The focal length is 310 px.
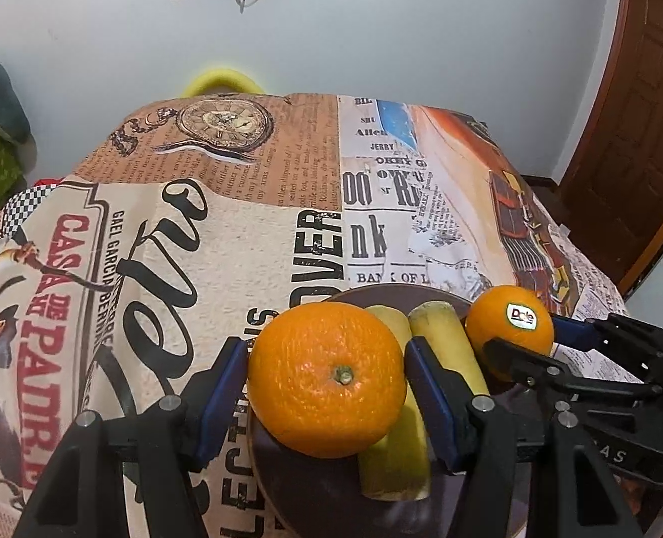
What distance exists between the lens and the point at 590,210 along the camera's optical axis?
4.766 ft

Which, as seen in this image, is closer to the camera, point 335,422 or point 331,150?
point 335,422

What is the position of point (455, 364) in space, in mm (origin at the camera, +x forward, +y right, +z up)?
(161, 71, -55)

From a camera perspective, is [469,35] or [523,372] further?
[469,35]

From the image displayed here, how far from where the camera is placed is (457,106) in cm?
122.9

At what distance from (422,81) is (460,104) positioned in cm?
25.1

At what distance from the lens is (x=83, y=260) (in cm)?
20.5

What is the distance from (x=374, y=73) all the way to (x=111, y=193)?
1135 millimetres

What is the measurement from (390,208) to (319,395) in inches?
9.57

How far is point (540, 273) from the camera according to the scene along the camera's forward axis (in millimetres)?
267

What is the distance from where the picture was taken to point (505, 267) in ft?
0.871

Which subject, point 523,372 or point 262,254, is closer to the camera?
point 523,372

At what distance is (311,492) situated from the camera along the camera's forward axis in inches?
4.92

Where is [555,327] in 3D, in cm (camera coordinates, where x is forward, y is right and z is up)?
(16.1, 14.7, -3.9)

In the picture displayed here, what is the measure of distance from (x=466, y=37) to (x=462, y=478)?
58.60 inches

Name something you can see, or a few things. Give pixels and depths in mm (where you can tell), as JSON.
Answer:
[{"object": "tablecloth", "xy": [236, 240], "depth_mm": 254}, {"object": "wooden door", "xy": [654, 106]}]

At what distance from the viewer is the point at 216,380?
0.286 ft

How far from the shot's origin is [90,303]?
18.5 cm
